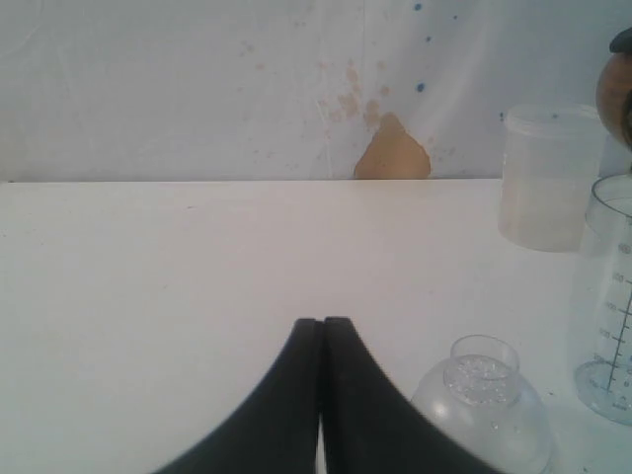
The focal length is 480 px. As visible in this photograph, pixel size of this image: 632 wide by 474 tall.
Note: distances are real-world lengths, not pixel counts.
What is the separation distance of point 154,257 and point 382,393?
49.7cm

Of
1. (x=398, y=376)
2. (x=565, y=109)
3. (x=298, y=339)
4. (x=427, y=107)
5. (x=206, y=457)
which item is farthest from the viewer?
(x=427, y=107)

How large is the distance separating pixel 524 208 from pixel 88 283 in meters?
0.46

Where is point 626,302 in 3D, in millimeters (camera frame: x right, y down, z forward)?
(184, 52, 290)

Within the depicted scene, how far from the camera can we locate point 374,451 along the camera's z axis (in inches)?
2.53

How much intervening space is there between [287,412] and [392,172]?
64.8cm

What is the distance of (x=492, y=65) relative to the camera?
2.038 feet

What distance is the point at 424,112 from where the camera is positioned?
65.9 cm

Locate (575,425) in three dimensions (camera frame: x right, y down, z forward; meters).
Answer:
(0.173, 0.139, 0.326)

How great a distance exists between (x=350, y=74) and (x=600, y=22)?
302mm

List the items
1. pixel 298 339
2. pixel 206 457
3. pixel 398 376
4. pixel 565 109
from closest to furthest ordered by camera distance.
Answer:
pixel 206 457
pixel 298 339
pixel 398 376
pixel 565 109

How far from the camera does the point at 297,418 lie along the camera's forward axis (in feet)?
0.24

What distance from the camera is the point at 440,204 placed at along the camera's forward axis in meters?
0.63

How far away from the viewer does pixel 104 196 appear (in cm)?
69.8

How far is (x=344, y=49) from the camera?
24.66 inches

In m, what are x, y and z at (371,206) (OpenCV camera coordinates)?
(0.075, -0.011, 0.634)

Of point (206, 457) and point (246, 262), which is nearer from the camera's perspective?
point (206, 457)

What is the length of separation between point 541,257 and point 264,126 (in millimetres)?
393

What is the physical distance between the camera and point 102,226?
2.009ft

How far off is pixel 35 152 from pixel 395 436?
803 millimetres

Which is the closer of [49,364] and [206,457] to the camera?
[206,457]

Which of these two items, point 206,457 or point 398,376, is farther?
point 398,376

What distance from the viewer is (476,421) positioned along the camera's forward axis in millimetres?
274
